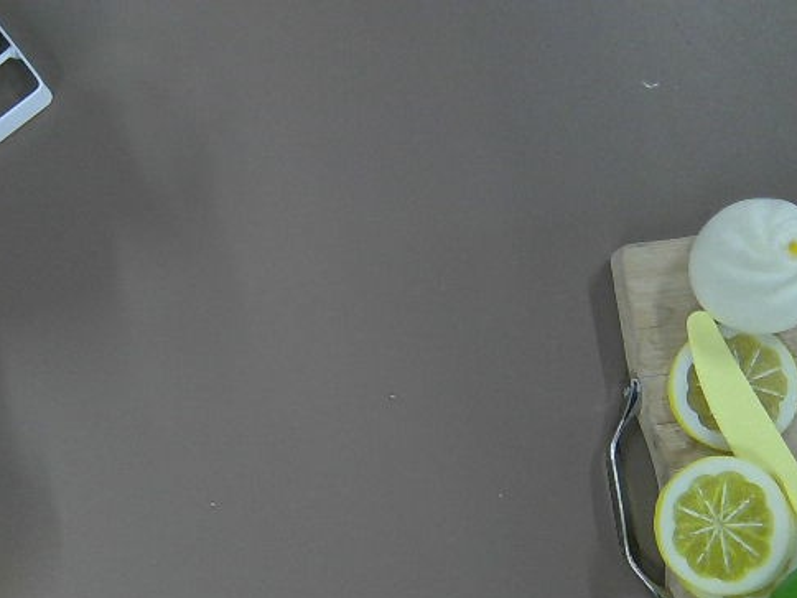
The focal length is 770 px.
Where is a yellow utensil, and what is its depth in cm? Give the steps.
Location: (745, 412)
Opposite edges: (732, 452), (774, 426)
Size in the image = sqrt((774 - 732)^2 + (452 - 426)^2) = 49 px
Real size: about 2.1 cm
Distance from the camera = focal length * real size / size in the image = 770 * 2.1 / 49 = 33.0 cm
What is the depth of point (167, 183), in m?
0.380
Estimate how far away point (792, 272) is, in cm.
31.2
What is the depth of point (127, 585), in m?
0.366
